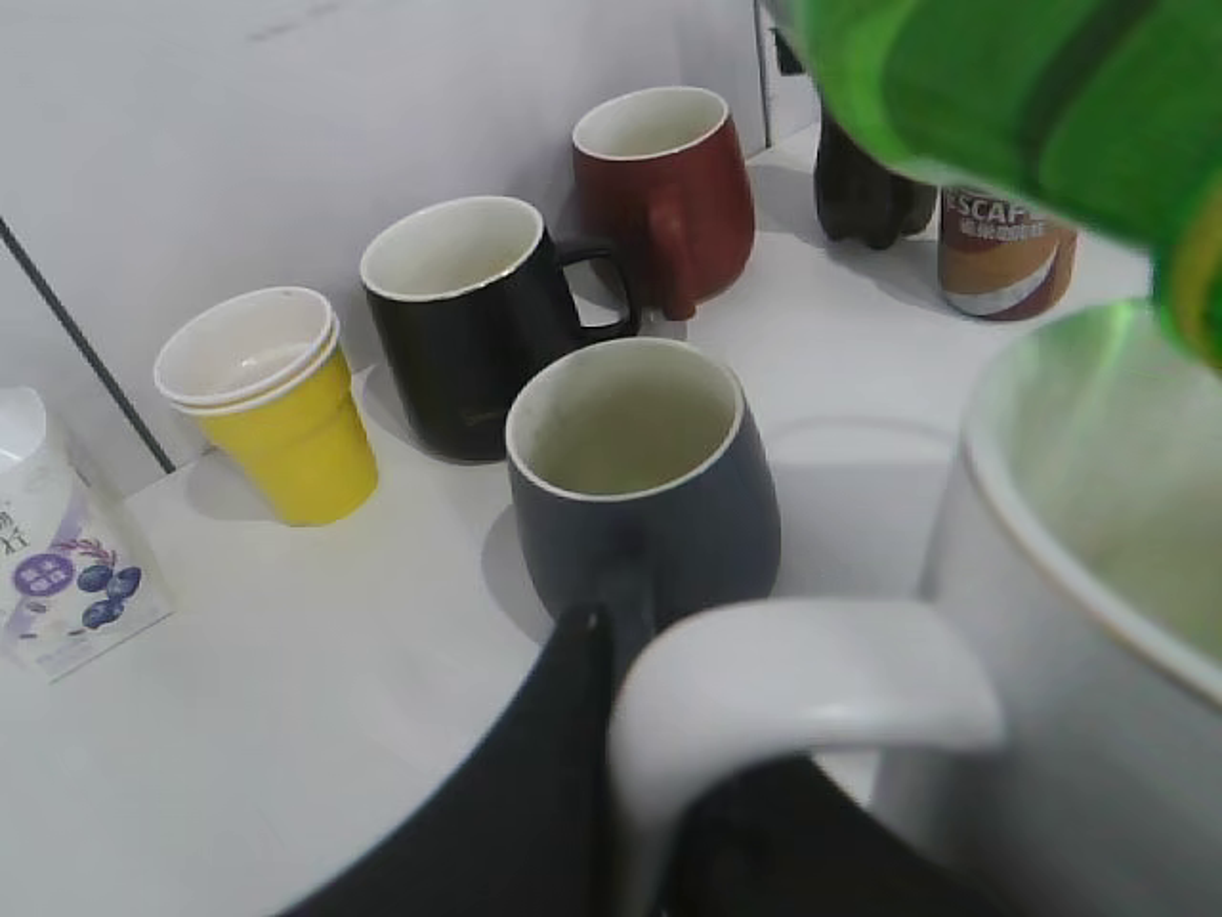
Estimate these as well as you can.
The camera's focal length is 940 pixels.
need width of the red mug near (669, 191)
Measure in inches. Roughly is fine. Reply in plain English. Maybe 3 inches.
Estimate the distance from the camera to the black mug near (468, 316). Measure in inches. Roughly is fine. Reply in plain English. Roughly 15 inches from the viewpoint.
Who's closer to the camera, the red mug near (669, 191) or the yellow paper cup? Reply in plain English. That's the yellow paper cup.
